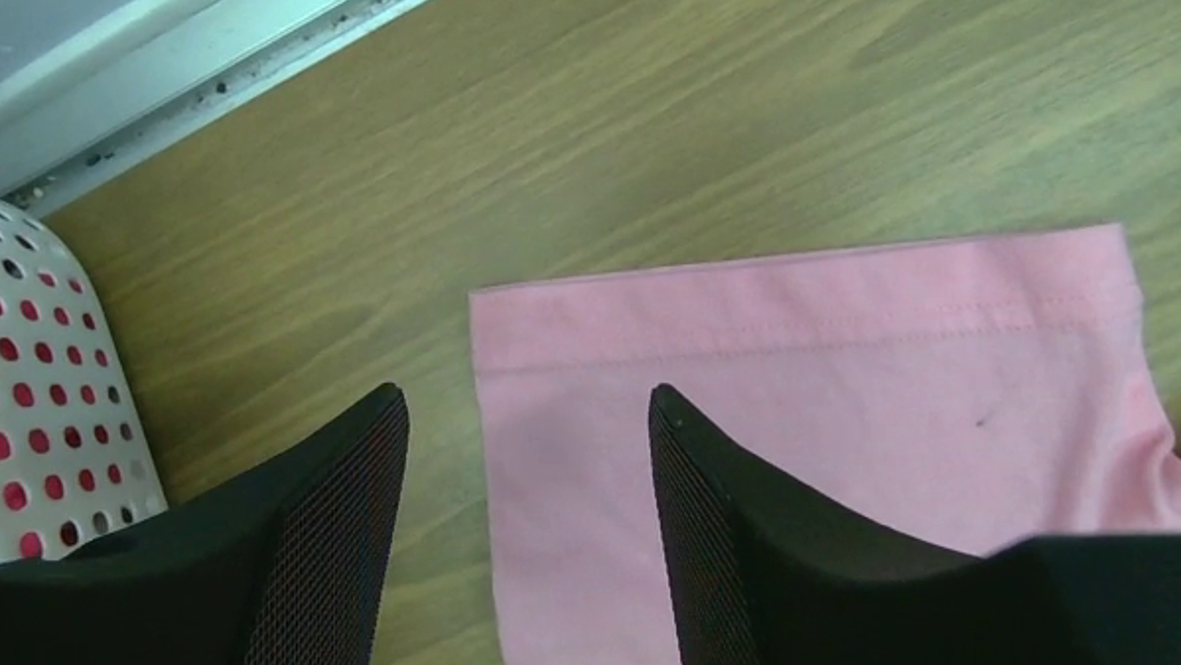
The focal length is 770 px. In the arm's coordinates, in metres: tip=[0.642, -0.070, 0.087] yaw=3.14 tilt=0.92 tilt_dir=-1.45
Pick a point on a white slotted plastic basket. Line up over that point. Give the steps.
White slotted plastic basket: pixel (34, 458)
Spot straight below the gripper: (574, 371)
Offset right in the picture ≈ -0.117 m
Offset up in the picture ≈ -0.017 m
Picture right, in the arm's axes = (cos(yaw), sin(yaw)) = (cos(3.14), sin(3.14)) = (-1.000, 0.002)
Picture up, in the arm's axes = (-sin(yaw), cos(yaw)) = (-0.002, -1.000)
Move = offset right * picture right + offset up * picture up = -0.117 * (-1.000, 0.002) + (-0.017) * (-0.002, -1.000) = (0.117, 0.017) m
New position = tip + move = (0.642, -0.070) + (0.117, 0.017) = (0.759, -0.053) m
Distance to move = sqrt(0.117^2 + 0.017^2) = 0.118 m
Lined up before the move (within 0.02 m)? 0.118 >= 0.02, so no
